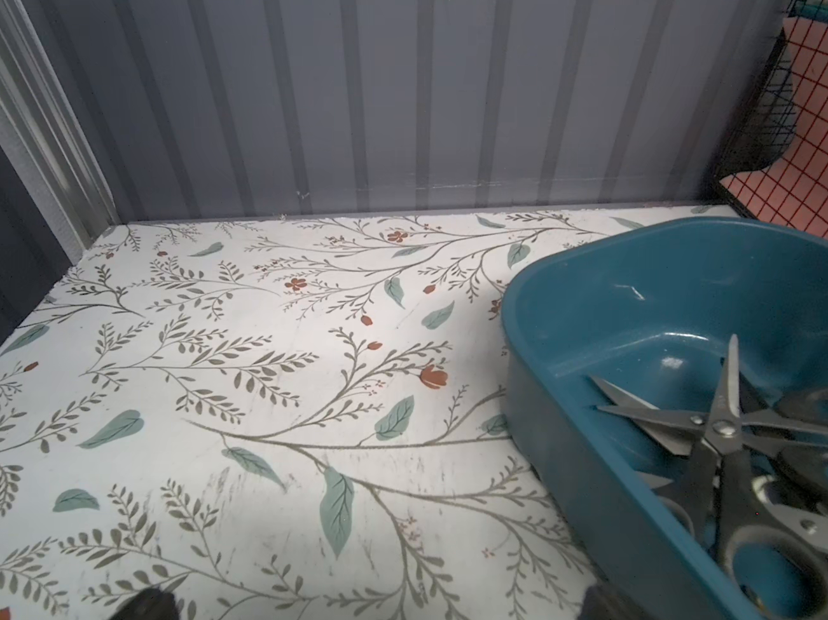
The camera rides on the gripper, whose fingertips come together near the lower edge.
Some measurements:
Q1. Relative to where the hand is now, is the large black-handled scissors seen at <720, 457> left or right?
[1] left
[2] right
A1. 2

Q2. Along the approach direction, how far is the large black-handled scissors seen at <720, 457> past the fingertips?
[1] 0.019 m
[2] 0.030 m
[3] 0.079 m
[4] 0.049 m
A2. 3

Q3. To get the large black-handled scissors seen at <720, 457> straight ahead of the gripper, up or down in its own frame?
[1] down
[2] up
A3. 1

